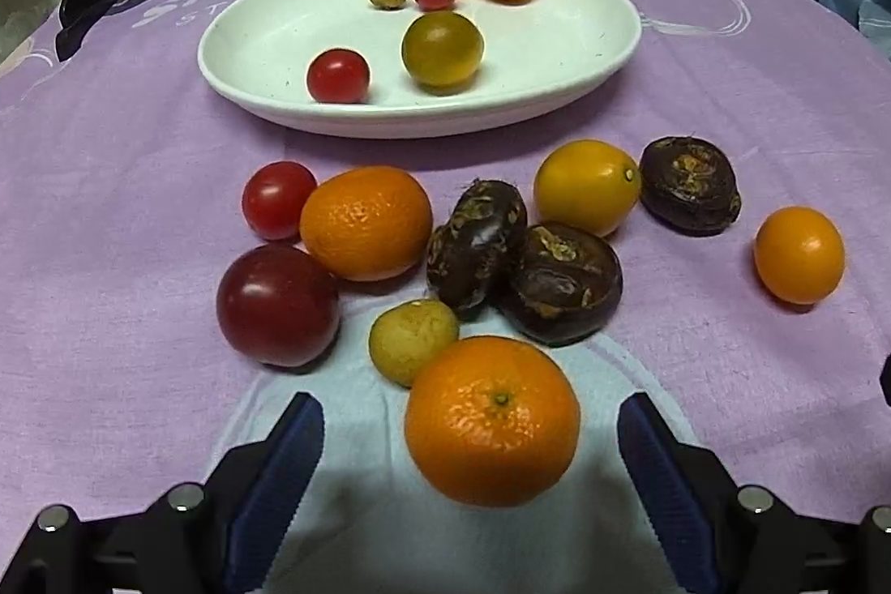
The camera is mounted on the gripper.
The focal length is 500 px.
After the wrist spins the camera half a turn around its viewing axis, where would the dark red tomato at pixel (x=276, y=305) be relative to the small greenish fruit at pixel (x=414, y=342): right or left?
[1] right [2] left
1
Is the dark red tomato at pixel (x=276, y=305)'s center x pixel coordinate less than the orange fruit at pixel (x=799, y=254)'s?
[1] no [2] yes
2
If this shot were displayed unmirrored, unlike a selfie preview, is the orange fruit at pixel (x=799, y=254) on the left or right of the mandarin at pixel (x=491, y=420)?
[1] left [2] right
2
If the robot collected items in top-down order as shown in the photo, which of the orange fruit at pixel (x=799, y=254) or the mandarin at pixel (x=491, y=420) would be collected later?
[1] the mandarin [2] the orange fruit
1
